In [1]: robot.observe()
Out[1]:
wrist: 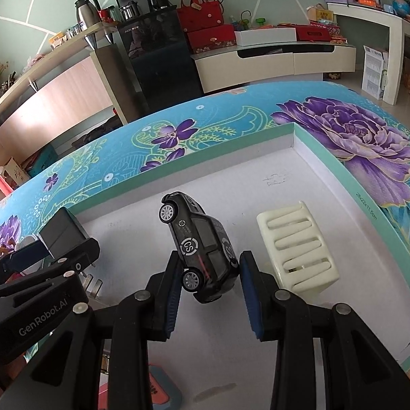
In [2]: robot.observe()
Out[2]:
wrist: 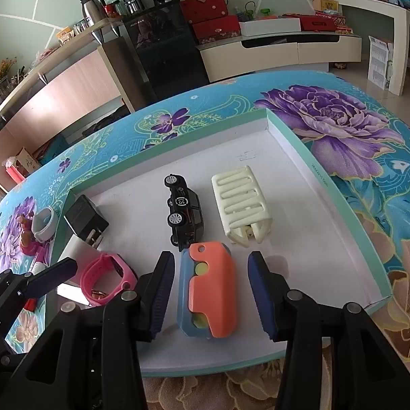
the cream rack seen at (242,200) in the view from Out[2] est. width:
31 mm
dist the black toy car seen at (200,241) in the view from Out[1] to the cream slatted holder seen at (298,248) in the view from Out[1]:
52 mm
